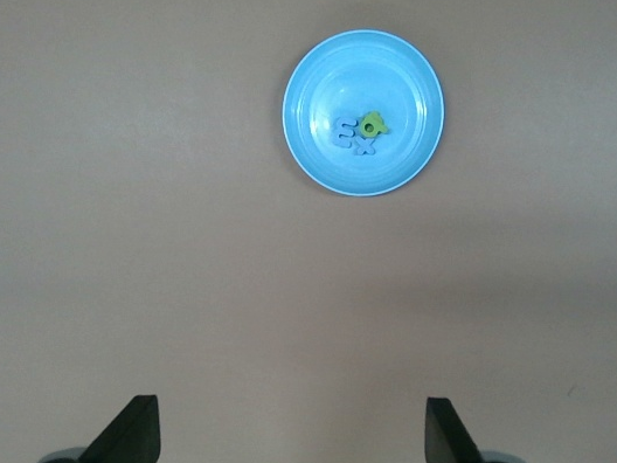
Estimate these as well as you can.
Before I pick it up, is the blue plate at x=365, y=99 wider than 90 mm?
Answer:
Yep
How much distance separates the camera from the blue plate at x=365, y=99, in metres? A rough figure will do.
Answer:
Depth: 0.57 m.
